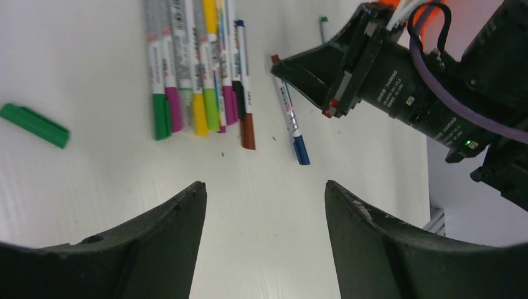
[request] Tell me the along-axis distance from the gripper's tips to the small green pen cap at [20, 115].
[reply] Roughly 5.4 centimetres.
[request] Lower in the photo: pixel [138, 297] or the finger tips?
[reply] Pixel [138, 297] is lower in the photo.
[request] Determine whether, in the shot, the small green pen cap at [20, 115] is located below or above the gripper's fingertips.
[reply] The small green pen cap at [20, 115] appears above the gripper's fingertips in the shot.
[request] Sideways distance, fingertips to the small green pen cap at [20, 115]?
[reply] Roughly 16.5 centimetres left.
